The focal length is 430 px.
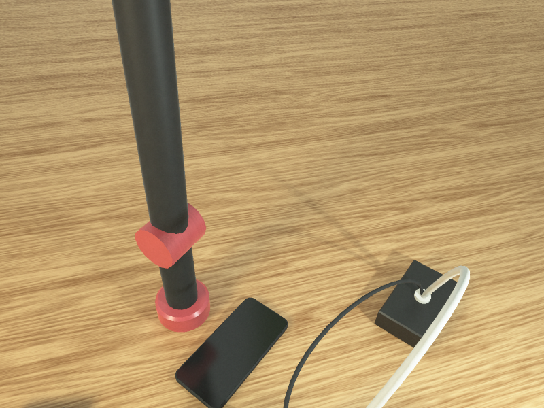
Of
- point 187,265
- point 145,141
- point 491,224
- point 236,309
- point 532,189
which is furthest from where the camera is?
point 532,189

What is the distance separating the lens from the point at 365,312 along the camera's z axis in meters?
0.642

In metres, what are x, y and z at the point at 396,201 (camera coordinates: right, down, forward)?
(0.241, -0.005, 0.832)

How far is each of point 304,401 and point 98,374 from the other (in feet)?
0.874

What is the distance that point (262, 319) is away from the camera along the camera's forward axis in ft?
2.022

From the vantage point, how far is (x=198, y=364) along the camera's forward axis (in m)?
0.563

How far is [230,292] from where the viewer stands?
0.660 meters

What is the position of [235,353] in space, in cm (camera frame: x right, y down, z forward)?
(-4.9, 20.0, 57.7)

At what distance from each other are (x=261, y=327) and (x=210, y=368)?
0.294 ft

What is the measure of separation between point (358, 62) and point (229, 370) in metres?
1.034

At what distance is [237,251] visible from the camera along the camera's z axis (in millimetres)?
721

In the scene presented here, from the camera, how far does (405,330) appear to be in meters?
0.591

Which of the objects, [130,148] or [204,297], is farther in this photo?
[130,148]

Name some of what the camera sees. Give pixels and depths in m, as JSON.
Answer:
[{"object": "phone", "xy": [231, 353], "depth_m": 0.576}]

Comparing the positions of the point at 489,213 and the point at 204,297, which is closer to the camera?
the point at 204,297

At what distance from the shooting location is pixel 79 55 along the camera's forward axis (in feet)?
4.135

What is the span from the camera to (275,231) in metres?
0.759

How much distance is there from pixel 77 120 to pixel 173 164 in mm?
692
